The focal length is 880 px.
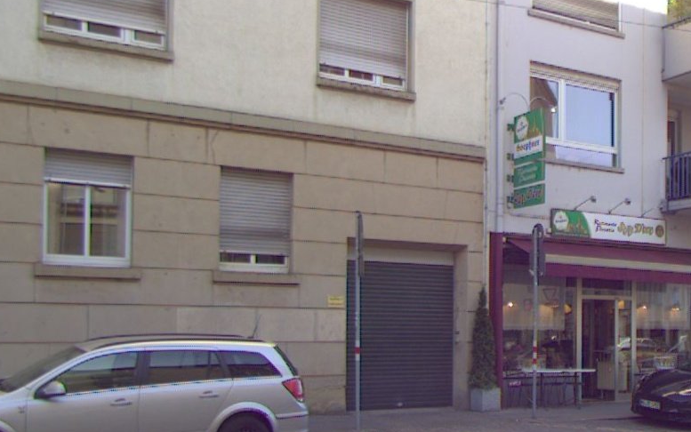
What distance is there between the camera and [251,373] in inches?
423

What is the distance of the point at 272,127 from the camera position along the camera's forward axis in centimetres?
1515

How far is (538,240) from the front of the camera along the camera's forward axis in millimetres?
16870

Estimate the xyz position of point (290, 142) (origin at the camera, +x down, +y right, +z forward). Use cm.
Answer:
(-114, -86, 1525)

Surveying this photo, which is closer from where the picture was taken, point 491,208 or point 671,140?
point 491,208

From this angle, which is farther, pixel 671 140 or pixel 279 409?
pixel 671 140

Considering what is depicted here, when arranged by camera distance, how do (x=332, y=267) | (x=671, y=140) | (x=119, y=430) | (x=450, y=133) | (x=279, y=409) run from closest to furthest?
(x=119, y=430)
(x=279, y=409)
(x=332, y=267)
(x=450, y=133)
(x=671, y=140)

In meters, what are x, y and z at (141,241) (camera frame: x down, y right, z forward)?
(0.41, -3.00, 14.20)

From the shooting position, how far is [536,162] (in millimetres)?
15908

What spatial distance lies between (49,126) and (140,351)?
15.8 feet

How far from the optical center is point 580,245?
56.0ft

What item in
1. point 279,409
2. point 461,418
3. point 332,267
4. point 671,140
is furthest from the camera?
point 671,140

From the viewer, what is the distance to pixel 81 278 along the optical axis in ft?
45.5

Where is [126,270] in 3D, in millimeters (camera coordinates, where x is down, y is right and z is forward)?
(830, -3181, 14019)

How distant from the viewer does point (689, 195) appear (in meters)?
17.3

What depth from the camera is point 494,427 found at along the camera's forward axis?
13006 mm

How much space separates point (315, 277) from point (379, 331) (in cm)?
163

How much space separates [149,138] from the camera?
14.5 metres

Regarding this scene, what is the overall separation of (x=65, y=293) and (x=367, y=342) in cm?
494

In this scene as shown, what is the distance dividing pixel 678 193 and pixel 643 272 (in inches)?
77.6

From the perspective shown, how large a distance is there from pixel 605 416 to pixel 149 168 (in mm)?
8255

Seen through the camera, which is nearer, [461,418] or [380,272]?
[461,418]

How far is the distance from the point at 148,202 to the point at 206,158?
3.63ft
